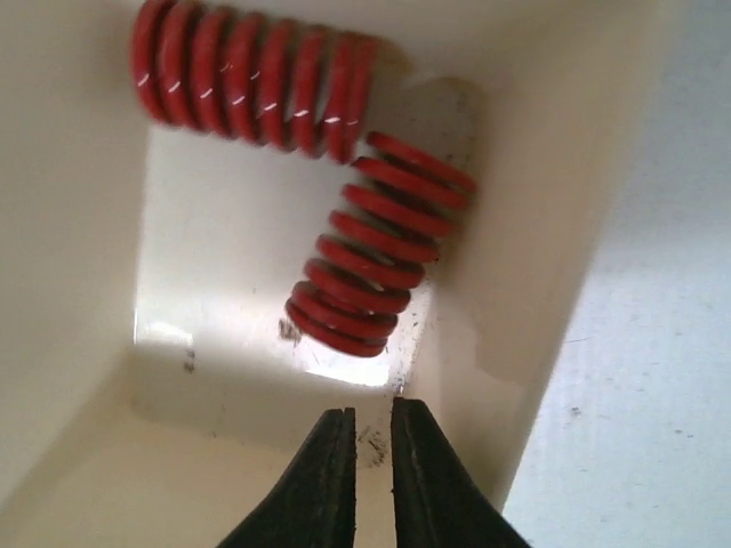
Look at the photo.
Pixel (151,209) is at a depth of 13.4 centimeters.
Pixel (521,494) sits 15.4 centimeters from the camera.
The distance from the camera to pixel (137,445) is 14.5 centimeters.
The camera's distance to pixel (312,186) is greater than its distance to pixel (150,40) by 3.7 centimeters.
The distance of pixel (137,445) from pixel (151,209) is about 7.8 centimeters.
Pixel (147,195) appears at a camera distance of 13.3 centimeters.
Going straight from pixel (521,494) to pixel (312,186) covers 12.7 centimeters.
